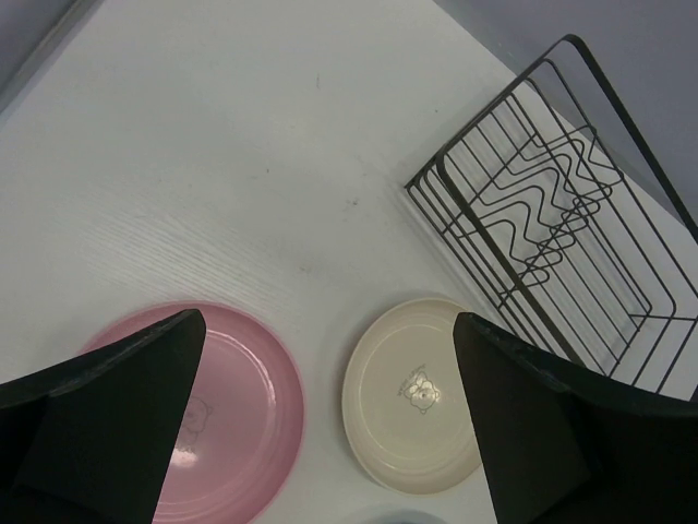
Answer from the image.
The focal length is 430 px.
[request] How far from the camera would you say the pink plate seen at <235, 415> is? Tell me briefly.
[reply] From the lens, the pink plate seen at <235, 415> is about 37.7 cm away.
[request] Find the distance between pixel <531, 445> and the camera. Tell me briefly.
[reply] Relative to the camera, pixel <531, 445> sits at a depth of 9.0 cm.
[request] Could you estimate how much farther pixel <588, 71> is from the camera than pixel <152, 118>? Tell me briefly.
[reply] In this image, pixel <588, 71> is behind pixel <152, 118> by roughly 11.0 cm.
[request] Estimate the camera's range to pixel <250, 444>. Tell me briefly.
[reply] From the lens, pixel <250, 444> is about 38.0 cm away.
